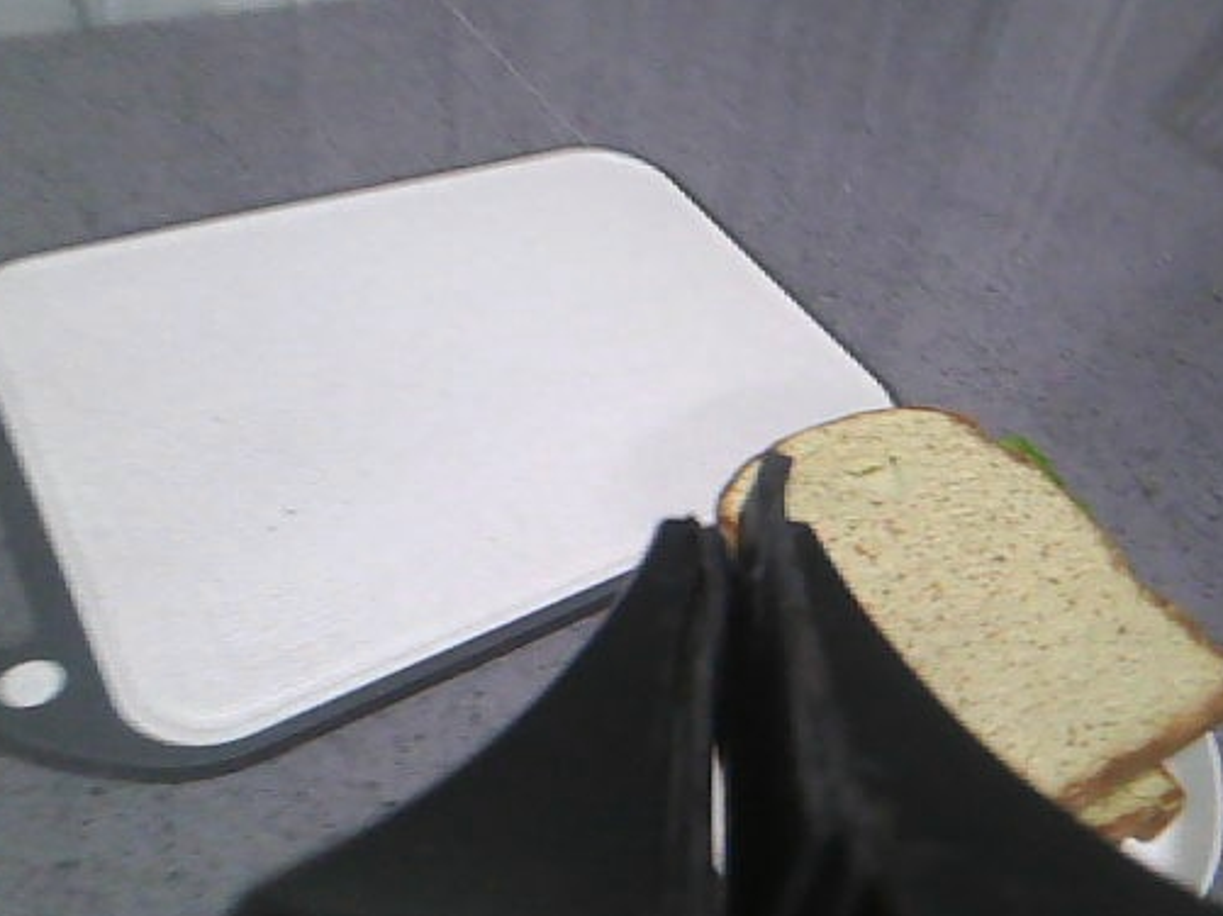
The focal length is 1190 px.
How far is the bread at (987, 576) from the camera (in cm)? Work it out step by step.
Physical size ≈ 14.1 cm
Endpoints: (832, 421), (1166, 755)
Size in the image = √((1166 - 832)² + (755 - 421)²) = 472 px
Depth = focal length · physical size / size in the image = 1190 · 14.1 / 472 = 35.5 cm
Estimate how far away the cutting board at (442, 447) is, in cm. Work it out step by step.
Physical size ≈ 30.6 cm
Endpoints: (34, 531), (857, 363)
Size in the image = √((857 - 34)² + (531 - 363)²) = 840 px
Depth = focal length · physical size / size in the image = 1190 · 30.6 / 840 = 43.4 cm
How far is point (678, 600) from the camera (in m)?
0.100
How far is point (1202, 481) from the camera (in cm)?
50.7
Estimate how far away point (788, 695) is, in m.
0.089
